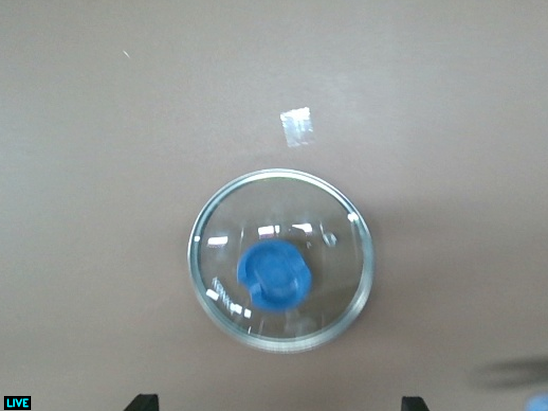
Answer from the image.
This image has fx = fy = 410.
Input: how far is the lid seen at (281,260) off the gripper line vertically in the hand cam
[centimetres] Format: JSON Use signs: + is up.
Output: {"up_cm": 3.9}
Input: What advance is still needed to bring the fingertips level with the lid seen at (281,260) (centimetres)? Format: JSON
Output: {"estimate_cm": 17.1}
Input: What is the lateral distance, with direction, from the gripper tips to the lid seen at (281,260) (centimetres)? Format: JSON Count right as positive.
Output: {"right_cm": -1.2}
